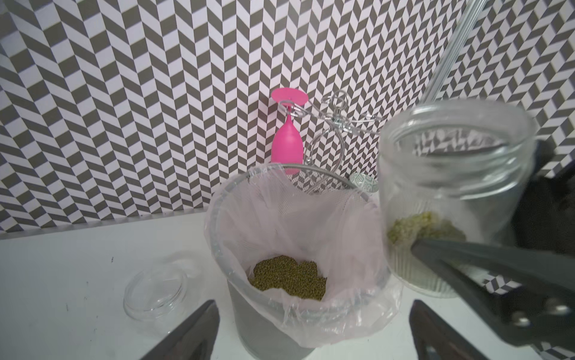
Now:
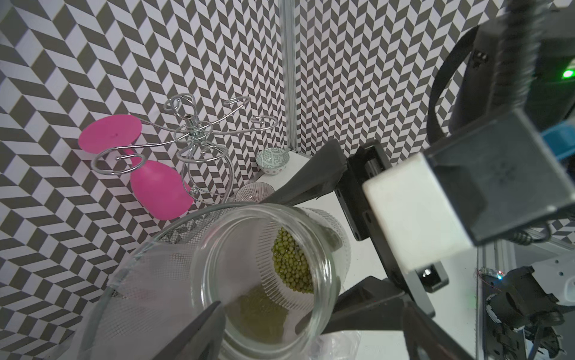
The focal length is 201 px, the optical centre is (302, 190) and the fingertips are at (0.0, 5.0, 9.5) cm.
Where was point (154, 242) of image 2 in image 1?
[280, 167]
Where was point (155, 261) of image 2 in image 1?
[273, 180]
